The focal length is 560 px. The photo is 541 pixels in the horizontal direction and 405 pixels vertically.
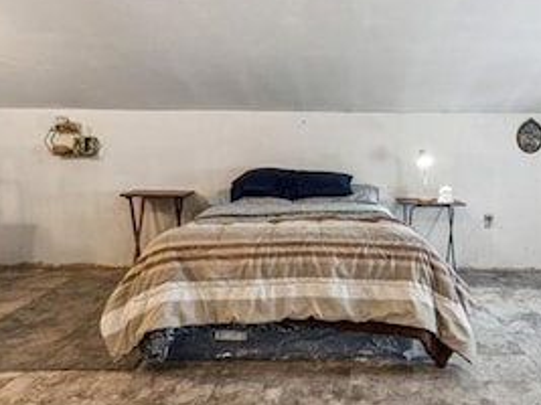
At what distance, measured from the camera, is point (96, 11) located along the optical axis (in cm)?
345

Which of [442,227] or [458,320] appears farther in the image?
[442,227]

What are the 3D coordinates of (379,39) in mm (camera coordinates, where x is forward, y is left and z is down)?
(3581, -749, -1102)

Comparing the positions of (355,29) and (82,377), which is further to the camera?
(355,29)

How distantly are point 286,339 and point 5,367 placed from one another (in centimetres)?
141

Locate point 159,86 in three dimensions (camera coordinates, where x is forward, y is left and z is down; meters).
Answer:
(4.58, 0.87, -0.96)

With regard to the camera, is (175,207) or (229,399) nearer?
(229,399)

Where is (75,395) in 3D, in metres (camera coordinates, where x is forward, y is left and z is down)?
(2.71, 0.84, 0.84)

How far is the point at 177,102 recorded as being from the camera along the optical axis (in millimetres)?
4916

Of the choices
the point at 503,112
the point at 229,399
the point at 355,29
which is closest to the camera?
the point at 229,399

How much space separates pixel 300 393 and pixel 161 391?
639 mm

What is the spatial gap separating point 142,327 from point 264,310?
59 centimetres

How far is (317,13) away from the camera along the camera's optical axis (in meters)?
3.30

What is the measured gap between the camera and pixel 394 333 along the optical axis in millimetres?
2842

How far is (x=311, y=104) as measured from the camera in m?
4.83

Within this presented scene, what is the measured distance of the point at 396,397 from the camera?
253cm

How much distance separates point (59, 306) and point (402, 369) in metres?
2.46

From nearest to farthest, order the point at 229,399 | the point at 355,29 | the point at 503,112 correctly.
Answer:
the point at 229,399, the point at 355,29, the point at 503,112

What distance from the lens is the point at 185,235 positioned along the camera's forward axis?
10.3ft

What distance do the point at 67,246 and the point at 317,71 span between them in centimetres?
281

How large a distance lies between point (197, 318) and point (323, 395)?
731mm

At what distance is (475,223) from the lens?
4915 millimetres

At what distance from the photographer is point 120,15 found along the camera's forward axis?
348cm
